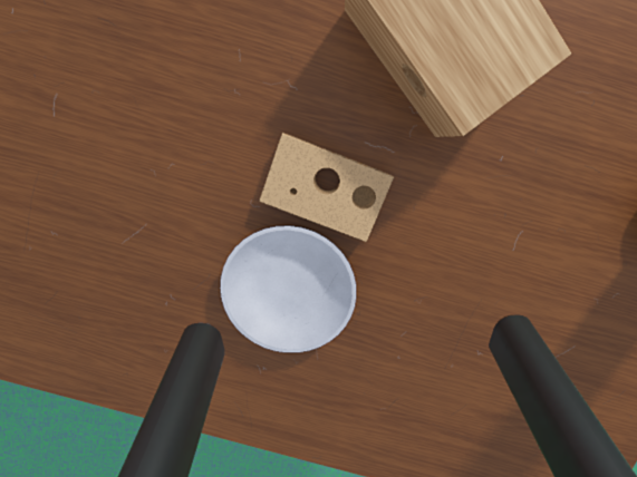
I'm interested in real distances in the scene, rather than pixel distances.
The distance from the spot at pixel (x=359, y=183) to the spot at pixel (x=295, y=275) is 9.6 centimetres.
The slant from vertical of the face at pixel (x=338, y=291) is 49°.
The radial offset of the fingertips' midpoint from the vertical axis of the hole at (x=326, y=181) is 4.4 centimetres.
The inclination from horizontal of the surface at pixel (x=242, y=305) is 47°.
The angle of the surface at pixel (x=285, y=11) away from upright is 90°.
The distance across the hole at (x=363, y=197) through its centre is 1.8 centimetres.
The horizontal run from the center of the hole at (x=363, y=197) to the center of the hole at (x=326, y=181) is 3.0 centimetres.
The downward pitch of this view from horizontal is 73°.
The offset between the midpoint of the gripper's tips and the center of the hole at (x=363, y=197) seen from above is 2.9 centimetres.
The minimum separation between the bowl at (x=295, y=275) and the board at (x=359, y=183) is 0.8 centimetres.
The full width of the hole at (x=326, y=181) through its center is 2.0 centimetres.
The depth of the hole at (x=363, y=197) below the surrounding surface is 1.5 centimetres.
